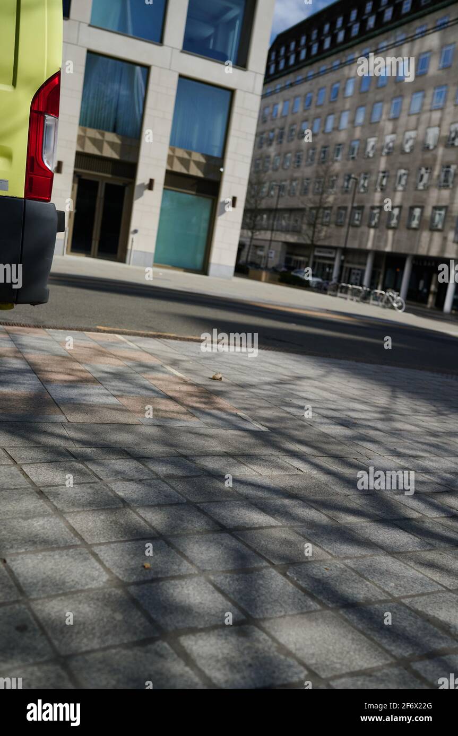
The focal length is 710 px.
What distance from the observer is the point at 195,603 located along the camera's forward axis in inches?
102

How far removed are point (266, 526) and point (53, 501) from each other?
3.36 feet

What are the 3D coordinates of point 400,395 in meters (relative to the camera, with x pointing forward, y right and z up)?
(8.06, 1.96, -0.32)

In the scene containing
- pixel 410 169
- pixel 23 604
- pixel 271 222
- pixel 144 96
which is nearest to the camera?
pixel 23 604

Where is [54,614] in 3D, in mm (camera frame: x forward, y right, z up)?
(2379, -589, -831)

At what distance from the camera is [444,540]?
3693 mm

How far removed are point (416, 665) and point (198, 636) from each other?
77cm

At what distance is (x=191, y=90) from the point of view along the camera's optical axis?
29485 millimetres

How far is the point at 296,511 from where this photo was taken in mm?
3713

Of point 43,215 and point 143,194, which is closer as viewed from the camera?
point 43,215

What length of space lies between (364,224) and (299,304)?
131ft

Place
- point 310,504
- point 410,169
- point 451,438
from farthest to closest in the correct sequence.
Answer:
1. point 410,169
2. point 451,438
3. point 310,504

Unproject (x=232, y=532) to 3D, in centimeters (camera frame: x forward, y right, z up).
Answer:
(328, 2, -77)

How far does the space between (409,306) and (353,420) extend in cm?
4783

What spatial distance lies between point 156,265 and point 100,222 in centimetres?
300

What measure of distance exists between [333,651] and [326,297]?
33.4m

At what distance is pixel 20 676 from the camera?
2.06 m

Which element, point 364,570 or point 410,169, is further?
point 410,169

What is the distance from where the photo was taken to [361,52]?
213 ft

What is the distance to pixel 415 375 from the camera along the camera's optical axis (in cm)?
1017

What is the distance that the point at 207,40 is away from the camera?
95.7 feet

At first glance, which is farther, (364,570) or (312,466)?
(312,466)

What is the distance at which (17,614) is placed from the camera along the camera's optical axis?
7.68 feet
